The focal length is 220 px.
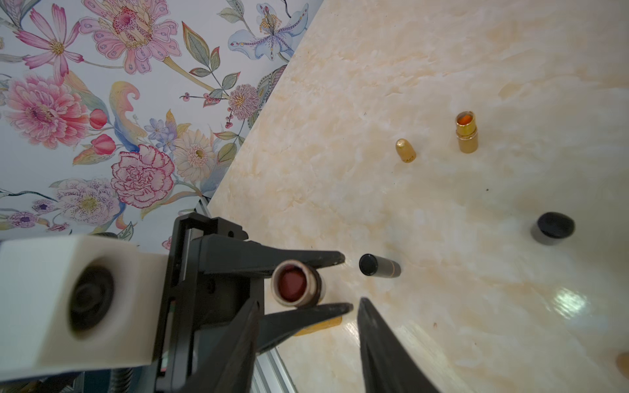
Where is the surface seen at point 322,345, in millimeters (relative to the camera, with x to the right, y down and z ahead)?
(21, 198, 299)

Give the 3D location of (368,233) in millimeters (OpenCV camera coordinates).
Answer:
(85, 58, 305)

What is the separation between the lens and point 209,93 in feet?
1.783

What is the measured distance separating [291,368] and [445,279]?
0.241 metres

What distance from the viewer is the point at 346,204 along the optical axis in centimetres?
34.1

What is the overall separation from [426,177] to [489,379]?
0.630 feet

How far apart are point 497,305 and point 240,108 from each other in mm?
618

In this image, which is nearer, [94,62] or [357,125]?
[357,125]

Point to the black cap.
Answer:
[380,266]

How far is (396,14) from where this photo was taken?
0.393 m

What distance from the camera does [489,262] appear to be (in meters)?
0.220

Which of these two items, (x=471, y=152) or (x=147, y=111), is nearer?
(x=471, y=152)

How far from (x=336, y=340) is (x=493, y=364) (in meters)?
0.163

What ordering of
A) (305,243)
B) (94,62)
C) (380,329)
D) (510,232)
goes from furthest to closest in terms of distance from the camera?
(94,62) → (305,243) → (510,232) → (380,329)

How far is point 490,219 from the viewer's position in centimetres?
22.9

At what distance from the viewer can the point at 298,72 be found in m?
0.528

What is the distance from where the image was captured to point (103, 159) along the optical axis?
0.480 meters

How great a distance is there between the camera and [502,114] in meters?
0.251
